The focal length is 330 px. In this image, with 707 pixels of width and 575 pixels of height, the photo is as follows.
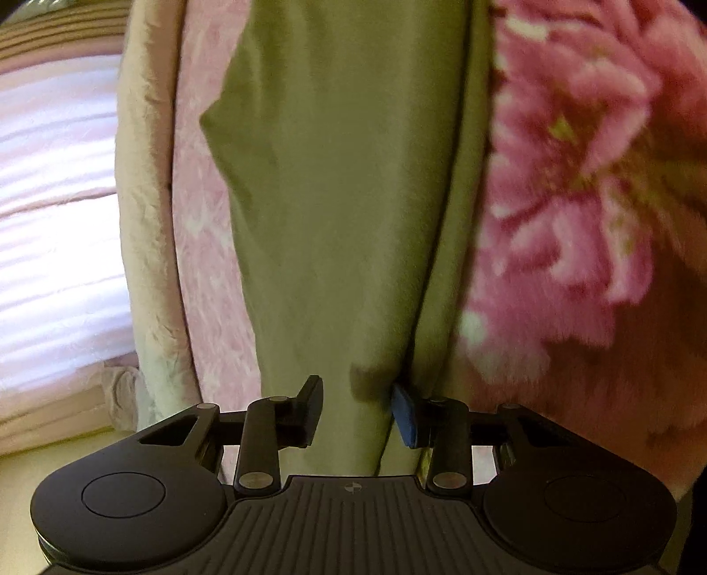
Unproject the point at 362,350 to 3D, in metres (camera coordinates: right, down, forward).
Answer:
(0.003, 0.019, 0.141)

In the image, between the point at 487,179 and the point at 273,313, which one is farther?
the point at 273,313

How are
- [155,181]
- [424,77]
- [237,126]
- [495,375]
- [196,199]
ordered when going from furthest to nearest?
[155,181] → [196,199] → [237,126] → [495,375] → [424,77]

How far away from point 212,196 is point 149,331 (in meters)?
0.443

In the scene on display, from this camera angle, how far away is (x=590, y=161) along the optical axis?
0.071m

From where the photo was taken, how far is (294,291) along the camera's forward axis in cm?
17.9

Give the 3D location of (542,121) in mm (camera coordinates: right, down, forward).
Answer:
(58, -57, 78)

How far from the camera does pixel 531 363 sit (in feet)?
0.338

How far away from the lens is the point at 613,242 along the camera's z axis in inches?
2.84

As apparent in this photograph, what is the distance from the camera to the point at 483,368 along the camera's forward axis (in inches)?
4.73

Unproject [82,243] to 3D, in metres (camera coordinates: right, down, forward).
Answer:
(-1.371, -0.310, 1.200)

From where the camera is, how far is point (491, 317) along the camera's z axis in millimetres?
113

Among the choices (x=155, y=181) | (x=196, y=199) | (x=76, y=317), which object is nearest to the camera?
(x=196, y=199)

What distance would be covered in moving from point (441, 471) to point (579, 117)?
0.103 m

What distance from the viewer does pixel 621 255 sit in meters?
0.071

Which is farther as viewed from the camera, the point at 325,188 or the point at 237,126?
the point at 237,126

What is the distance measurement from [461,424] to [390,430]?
77mm

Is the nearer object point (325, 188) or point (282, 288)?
point (325, 188)

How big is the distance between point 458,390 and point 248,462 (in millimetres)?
97

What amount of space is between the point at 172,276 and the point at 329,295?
0.548 meters

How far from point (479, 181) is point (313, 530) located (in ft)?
0.368

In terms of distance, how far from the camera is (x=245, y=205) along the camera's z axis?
0.193 m

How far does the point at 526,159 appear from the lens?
8.7 cm
